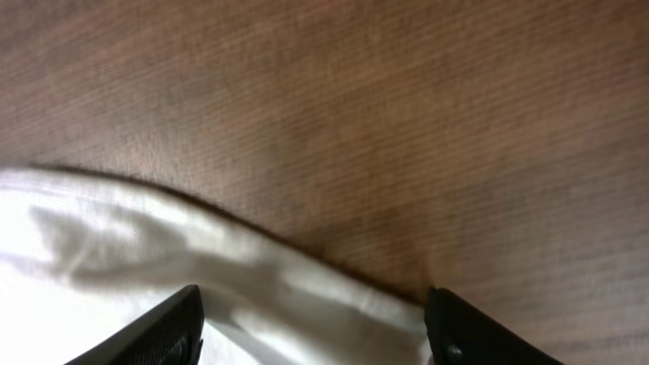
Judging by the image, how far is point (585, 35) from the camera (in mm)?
84

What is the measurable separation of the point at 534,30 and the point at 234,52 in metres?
0.085

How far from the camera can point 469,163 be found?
93mm

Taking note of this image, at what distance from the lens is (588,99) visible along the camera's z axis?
0.086 m

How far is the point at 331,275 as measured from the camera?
0.348 ft

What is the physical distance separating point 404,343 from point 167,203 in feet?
0.300

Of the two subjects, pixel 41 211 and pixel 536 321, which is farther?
pixel 41 211

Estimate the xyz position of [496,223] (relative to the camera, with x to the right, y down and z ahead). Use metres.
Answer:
(0.050, 0.012, 0.094)

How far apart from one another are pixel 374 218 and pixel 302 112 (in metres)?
0.039

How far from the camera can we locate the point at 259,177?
10.7 centimetres

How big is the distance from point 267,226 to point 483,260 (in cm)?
6.7

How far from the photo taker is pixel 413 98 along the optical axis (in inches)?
3.70

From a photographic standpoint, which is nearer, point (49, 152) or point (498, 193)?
point (498, 193)

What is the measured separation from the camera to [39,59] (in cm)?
11.7

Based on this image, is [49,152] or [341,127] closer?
[341,127]

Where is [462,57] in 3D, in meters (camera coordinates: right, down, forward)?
(0.039, -0.034, 0.090)

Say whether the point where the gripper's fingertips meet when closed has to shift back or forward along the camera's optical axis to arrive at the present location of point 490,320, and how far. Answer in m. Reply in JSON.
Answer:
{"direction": "back", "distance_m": 0.024}

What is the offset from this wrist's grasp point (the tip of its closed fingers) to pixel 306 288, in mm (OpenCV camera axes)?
(-5, 1, 14)

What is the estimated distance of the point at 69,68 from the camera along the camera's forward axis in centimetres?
11.5

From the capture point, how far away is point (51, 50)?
115 millimetres

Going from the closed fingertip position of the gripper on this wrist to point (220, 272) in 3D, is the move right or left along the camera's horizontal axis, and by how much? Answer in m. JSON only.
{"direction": "left", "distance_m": 0.035}

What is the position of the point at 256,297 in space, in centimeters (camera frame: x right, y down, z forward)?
(-2.2, 4.0, 11.3)

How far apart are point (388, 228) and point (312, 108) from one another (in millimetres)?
43

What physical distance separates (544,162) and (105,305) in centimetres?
15.8

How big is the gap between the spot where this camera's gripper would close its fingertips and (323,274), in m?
0.013
